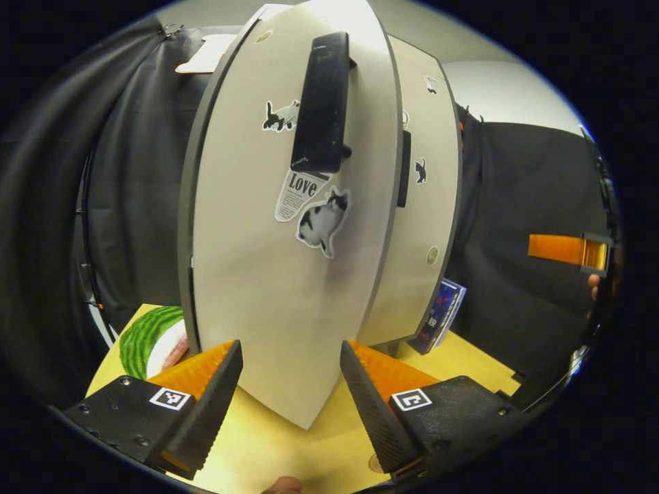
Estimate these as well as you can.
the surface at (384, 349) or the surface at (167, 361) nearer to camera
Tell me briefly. The surface at (167, 361), it seems.
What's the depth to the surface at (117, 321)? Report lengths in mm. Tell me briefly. The depth is 424mm.
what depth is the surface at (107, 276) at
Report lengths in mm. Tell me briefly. It's about 380mm away.
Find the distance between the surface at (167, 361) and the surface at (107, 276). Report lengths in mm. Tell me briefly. roughly 367mm
